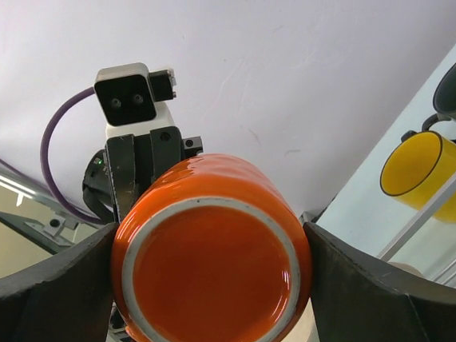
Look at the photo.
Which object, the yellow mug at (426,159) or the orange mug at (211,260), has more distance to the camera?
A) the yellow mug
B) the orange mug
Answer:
A
